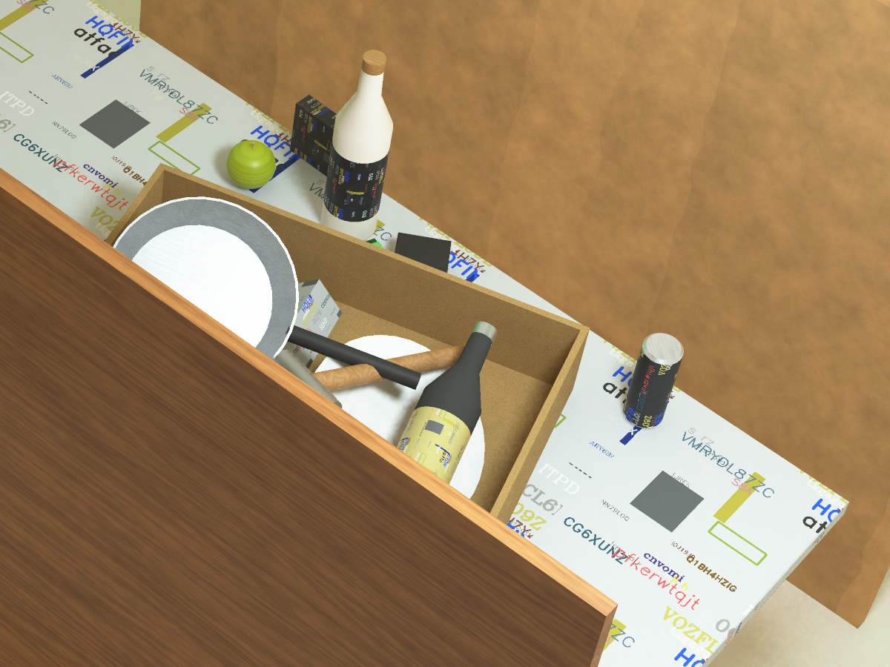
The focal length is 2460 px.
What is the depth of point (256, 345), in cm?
303.3
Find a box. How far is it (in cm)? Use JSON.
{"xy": [313, 133], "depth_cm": 336.3}
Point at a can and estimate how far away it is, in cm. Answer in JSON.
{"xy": [653, 380], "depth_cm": 309.8}
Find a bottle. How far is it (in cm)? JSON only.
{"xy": [359, 155], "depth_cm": 319.7}
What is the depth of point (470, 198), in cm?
379.0
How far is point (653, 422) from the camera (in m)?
3.162
